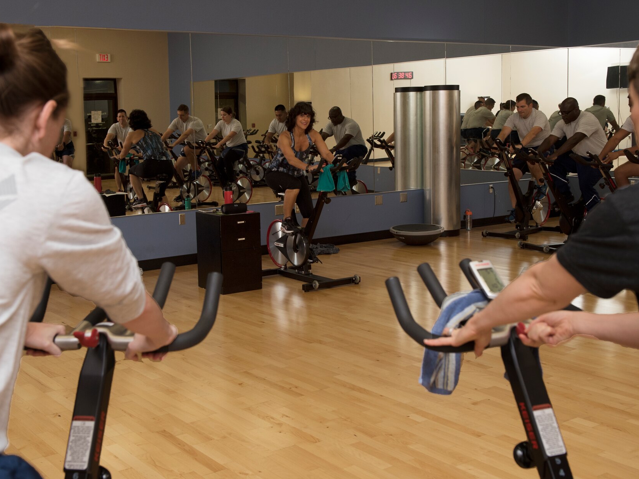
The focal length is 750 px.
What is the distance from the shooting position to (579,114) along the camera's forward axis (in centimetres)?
832

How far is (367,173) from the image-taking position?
9.38 meters

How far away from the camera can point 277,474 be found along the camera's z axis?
3.00 meters

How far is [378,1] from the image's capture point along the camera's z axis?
31.3 ft

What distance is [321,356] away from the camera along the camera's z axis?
4594 mm

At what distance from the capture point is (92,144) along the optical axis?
7.01 m

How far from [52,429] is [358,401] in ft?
4.86

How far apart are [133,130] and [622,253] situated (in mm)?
6661

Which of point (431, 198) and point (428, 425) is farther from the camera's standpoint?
point (431, 198)

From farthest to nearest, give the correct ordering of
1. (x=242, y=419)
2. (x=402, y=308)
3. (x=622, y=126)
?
(x=622, y=126) > (x=242, y=419) > (x=402, y=308)

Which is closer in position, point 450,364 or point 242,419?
point 450,364

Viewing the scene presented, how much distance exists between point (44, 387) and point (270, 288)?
273 cm

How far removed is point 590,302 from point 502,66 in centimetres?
510

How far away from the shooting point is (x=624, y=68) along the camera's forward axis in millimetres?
10421

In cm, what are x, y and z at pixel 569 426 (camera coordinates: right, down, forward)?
(114, 86, 342)

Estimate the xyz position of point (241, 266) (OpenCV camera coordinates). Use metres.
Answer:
(-0.67, 0.24, 6.44)

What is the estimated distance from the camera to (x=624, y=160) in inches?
423

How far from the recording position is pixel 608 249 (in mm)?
1099

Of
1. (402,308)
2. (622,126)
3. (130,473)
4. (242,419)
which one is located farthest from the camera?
(622,126)

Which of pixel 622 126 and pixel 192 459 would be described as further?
pixel 622 126

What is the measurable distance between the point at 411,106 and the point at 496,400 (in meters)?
5.66

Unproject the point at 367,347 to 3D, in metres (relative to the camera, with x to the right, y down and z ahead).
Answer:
(0.31, 0.69, 4.76)

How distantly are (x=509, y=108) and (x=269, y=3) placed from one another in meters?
3.58
